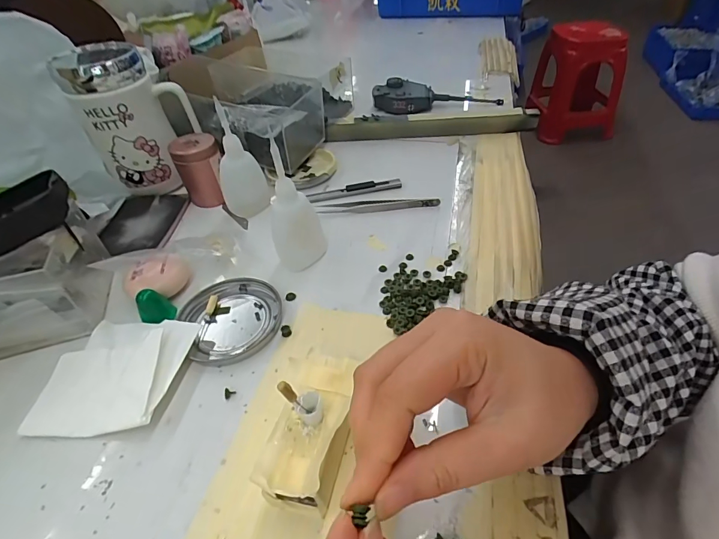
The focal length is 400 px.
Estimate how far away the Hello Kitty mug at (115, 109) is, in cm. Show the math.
Endpoints: (93, 43), (179, 187)
Real size ≈ 17.5 cm
Apparent size = √((179 − 93)² + (187 − 43)²) = 168 px
Distance = focal length × real size ÷ apparent size = 400 × 17.5 ÷ 168 = 41.7 cm
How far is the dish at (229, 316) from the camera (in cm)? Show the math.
Endpoints: (176, 316), (282, 316)
Real size ≈ 8.3 cm
Apparent size = 282 − 176 = 106 px
Distance = focal length × real size ÷ apparent size = 400 × 8.3 ÷ 106 = 31.3 cm
